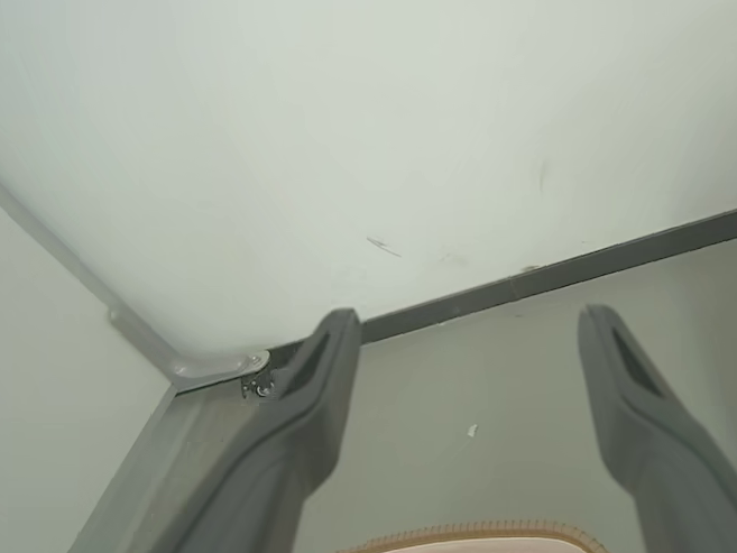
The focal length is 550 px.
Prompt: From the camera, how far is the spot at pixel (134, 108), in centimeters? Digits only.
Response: 78

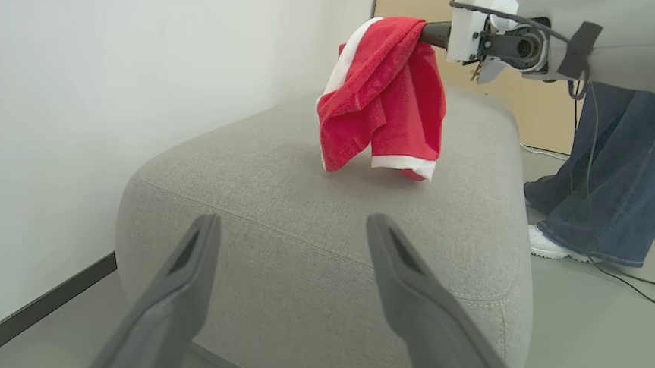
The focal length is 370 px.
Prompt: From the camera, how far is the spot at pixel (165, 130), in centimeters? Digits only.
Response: 80

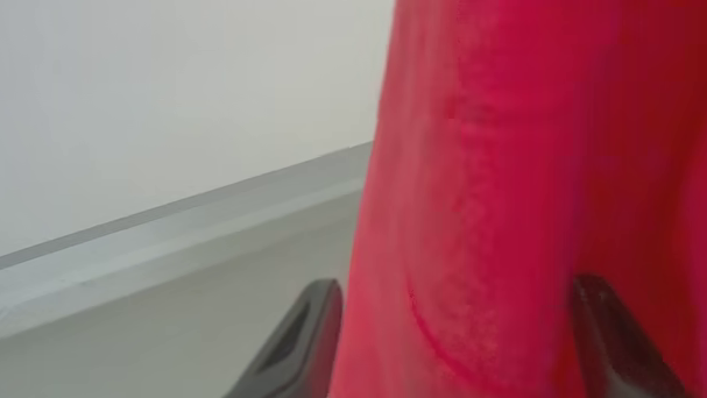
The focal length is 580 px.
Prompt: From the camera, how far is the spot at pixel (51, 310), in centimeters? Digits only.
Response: 73

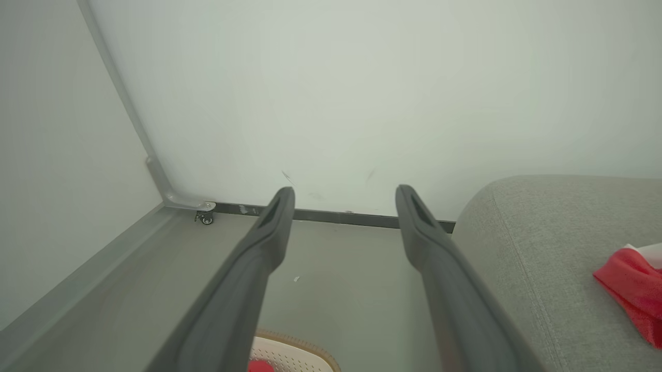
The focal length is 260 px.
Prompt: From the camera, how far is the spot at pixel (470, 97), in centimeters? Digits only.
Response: 54

